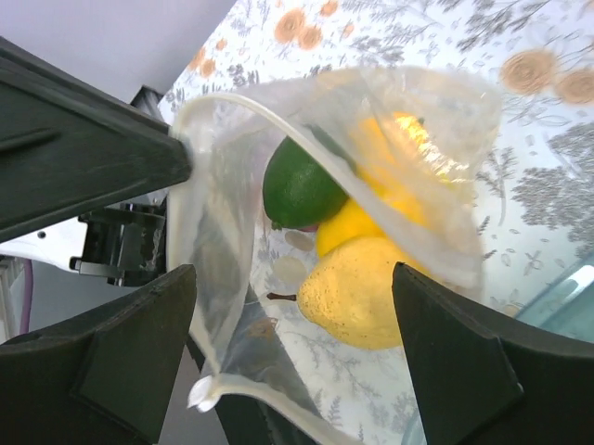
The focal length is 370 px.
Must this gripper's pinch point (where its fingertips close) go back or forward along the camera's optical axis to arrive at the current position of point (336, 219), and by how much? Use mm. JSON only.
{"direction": "forward", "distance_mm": 131}

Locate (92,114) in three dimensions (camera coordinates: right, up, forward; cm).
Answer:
(-5.7, 3.1, 10.1)

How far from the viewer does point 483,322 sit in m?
0.09

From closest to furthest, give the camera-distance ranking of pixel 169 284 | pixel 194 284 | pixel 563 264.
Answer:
1. pixel 169 284
2. pixel 194 284
3. pixel 563 264

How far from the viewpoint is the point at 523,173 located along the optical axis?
0.29 meters

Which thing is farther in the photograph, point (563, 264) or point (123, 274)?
point (123, 274)

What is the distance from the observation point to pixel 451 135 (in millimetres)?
315

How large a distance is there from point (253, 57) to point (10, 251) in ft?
1.16

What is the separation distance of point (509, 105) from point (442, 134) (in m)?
0.06

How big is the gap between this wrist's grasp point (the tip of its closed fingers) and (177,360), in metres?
0.05

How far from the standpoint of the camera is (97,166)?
107 millimetres

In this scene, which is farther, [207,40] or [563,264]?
[207,40]

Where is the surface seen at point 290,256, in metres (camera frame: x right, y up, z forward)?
(-0.007, -0.032, 0.397)

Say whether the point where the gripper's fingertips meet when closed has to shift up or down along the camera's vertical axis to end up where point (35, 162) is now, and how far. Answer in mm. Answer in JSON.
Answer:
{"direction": "up", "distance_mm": 37}

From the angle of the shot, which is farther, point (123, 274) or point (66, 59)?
point (66, 59)

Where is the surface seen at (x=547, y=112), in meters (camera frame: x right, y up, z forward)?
(0.200, 0.091, 0.288)

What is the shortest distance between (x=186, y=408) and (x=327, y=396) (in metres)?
0.20

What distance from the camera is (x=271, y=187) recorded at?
26.9cm

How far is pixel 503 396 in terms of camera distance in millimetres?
70

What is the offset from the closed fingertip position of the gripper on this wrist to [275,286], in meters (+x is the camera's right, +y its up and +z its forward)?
(-0.023, -0.046, 0.252)

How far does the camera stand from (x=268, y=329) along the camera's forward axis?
0.40 metres

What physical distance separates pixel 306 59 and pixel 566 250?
1.078ft

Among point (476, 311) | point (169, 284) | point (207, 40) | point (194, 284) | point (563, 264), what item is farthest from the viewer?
point (207, 40)

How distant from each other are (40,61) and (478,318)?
5.62 inches

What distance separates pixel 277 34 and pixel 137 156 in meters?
0.42

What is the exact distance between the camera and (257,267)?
418 millimetres

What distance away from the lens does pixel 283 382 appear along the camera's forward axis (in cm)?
37.5
